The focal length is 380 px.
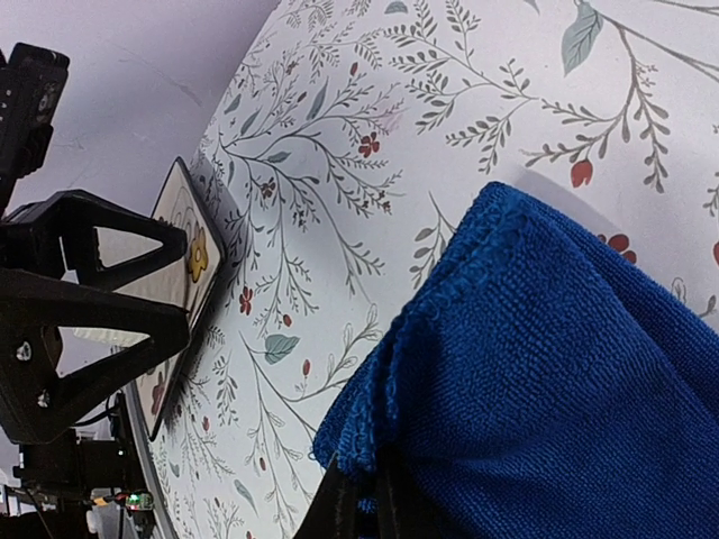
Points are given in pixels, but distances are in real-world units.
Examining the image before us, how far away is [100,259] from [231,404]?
12.5 centimetres

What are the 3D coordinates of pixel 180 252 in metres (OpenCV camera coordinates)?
(-0.107, -0.009, 0.209)

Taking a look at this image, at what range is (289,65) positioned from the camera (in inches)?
10.80

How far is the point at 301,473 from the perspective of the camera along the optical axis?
0.176 m

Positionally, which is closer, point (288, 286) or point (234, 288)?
point (288, 286)

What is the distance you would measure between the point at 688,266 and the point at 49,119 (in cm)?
24.9

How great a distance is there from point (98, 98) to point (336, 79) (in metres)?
0.327

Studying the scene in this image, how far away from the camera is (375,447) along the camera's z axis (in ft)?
0.286

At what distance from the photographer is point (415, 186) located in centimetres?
16.3

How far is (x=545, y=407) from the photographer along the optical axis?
0.289 ft

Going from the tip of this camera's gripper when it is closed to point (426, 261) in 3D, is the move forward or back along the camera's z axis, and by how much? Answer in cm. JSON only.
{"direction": "forward", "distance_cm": 5.8}

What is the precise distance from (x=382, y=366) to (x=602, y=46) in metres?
0.142

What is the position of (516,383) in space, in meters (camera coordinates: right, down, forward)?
(0.041, 0.031, 0.092)

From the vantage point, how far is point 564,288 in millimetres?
93

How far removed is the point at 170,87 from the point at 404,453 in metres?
0.467

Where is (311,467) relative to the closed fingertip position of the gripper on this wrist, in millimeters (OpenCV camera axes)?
(-26, 47, 78)

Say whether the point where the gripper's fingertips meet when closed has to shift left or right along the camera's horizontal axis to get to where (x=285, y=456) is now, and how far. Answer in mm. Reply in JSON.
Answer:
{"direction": "left", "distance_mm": 42}

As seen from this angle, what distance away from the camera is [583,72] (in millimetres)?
115

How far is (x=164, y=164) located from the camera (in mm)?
439

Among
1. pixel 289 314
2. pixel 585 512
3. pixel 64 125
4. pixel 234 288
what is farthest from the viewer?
pixel 64 125

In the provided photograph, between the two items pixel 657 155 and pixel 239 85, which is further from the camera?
pixel 239 85

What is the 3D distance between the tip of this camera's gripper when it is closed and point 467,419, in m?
0.030

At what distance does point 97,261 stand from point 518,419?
22.5 centimetres

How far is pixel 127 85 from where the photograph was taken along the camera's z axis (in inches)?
14.15

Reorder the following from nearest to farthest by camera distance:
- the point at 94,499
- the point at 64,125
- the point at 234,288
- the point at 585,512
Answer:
the point at 585,512 < the point at 234,288 < the point at 94,499 < the point at 64,125

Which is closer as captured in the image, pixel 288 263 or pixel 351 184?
pixel 351 184

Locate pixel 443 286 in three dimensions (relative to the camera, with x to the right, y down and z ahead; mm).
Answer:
(25, 6, 114)
